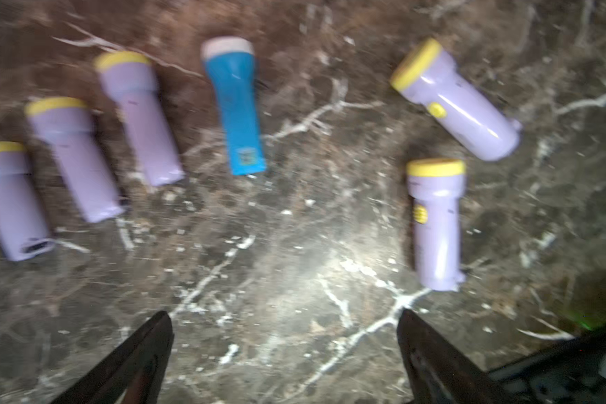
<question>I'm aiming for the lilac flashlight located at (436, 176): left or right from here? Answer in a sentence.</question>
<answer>The lilac flashlight located at (436, 176) lies to the gripper's right.</answer>
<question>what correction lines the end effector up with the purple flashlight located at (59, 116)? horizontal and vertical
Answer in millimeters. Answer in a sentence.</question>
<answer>The end effector points straight at the purple flashlight located at (59, 116) after shifting 217 millimeters left and 47 millimeters up.</answer>
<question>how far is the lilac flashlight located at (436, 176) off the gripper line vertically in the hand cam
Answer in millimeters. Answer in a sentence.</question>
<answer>In tool coordinates, the vertical delta from the gripper's pointing axis to the lilac flashlight located at (436, 176) is 4 millimeters up.</answer>
